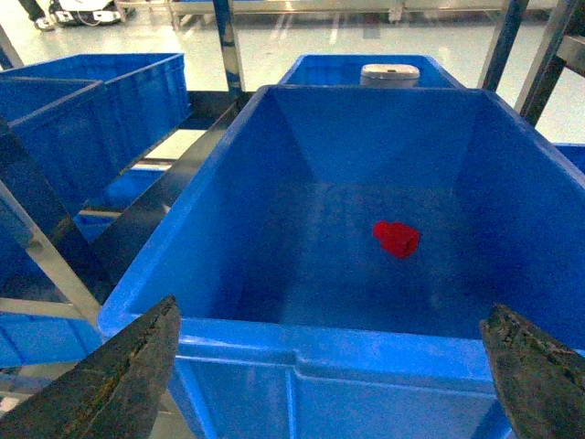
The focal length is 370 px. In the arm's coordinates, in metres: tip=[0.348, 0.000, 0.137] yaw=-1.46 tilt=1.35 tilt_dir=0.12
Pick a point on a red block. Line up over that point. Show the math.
Red block: pixel (397, 237)
Going straight down, the gripper lands: below the image
Gap right in the image ≈ 0.104 m
Gap up in the image ≈ 0.287 m
Image right, in the arm's axes = (cos(yaw), sin(yaw)) = (cos(-1.46), sin(-1.46)) = (0.111, -0.994)
Image up, in the arm's axes = (-sin(yaw), cos(yaw)) = (0.994, 0.111)
Move = gap right · image right + gap up · image up = 0.104 · (0.111, -0.994) + 0.287 · (0.994, 0.111) = (0.297, -0.072) m
New position = tip + move = (0.348, 0.000) + (0.297, -0.072) = (0.645, -0.072) m
Distance to move = √(0.297² + (-0.072)²) = 0.306 m
Lined up to begin with (within 0.02 m)? 0.306 ≥ 0.02, so no
